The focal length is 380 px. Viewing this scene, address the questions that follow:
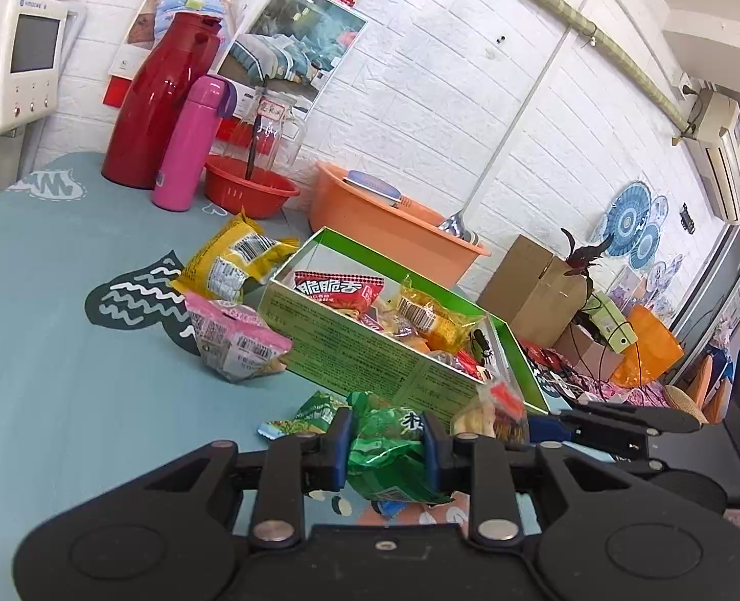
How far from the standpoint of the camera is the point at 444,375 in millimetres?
298

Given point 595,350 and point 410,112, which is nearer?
point 410,112

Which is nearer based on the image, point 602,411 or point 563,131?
point 602,411

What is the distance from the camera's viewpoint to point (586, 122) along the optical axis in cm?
85.9

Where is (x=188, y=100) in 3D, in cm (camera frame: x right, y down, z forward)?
(-24.2, -26.9, 41.6)

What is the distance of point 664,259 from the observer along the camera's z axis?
134.7 cm

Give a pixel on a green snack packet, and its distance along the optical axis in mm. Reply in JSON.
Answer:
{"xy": [382, 449], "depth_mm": 126}

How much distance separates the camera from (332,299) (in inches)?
13.47

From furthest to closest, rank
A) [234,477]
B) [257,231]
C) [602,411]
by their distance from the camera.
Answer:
[257,231], [602,411], [234,477]

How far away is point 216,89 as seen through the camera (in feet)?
1.368

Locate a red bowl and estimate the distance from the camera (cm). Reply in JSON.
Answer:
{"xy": [251, 186], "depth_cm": 53.4}

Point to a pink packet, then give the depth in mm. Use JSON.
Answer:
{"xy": [236, 337], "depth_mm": 243}

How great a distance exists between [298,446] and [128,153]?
1.894ft

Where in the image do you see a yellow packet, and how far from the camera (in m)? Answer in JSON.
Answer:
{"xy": [236, 260], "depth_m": 0.317}

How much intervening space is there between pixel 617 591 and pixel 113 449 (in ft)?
0.754

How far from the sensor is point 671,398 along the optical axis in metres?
1.437

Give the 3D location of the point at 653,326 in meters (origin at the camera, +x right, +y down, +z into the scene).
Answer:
(1.071, 0.077, 1.150)

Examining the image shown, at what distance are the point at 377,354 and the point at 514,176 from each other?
2.571 feet

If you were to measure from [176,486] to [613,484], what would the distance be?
0.104 meters

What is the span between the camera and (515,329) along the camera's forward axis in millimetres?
966

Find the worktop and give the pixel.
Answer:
[44, 337]

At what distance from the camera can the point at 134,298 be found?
286mm

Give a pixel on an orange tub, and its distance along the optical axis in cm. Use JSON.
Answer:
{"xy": [376, 214], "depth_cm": 55.1}
